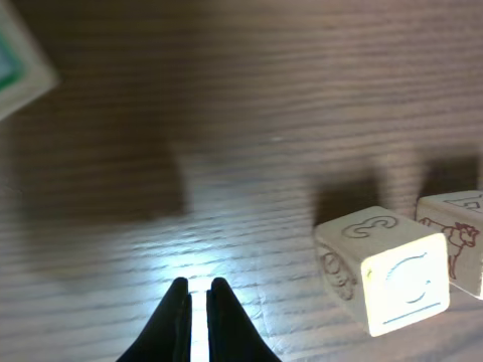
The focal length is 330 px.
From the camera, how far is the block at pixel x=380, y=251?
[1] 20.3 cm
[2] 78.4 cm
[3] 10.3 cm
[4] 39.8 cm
[3]

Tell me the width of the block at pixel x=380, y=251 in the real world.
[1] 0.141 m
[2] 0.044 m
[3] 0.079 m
[2]

